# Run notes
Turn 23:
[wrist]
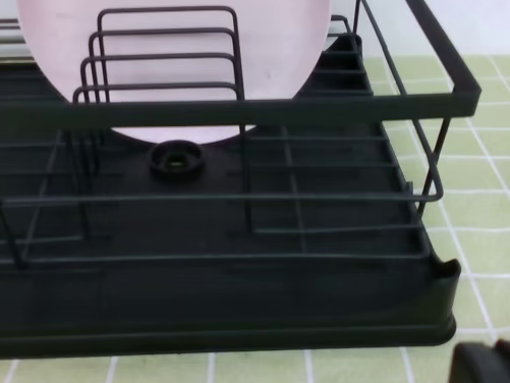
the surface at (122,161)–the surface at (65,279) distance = 11.2 centimeters.
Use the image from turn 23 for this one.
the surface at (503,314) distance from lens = 33.9 centimeters.
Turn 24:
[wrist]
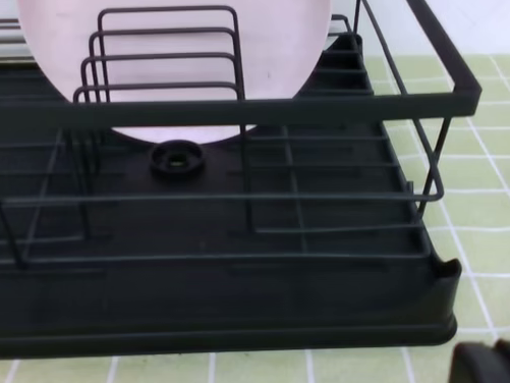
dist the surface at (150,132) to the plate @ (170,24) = 7.7 centimeters.
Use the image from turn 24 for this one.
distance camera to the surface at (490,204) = 41.3 centimeters.
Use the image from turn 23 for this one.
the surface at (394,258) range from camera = 35.9 centimeters.
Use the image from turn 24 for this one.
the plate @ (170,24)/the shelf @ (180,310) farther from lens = The plate.
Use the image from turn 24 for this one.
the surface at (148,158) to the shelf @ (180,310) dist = 13.7 centimeters.
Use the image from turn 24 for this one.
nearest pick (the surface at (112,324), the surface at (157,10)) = The surface at (112,324).
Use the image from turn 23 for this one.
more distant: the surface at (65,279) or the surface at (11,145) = The surface at (11,145).
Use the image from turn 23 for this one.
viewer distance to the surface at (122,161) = 42.8 centimeters.
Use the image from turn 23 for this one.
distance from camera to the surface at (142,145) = 44.2 centimeters.
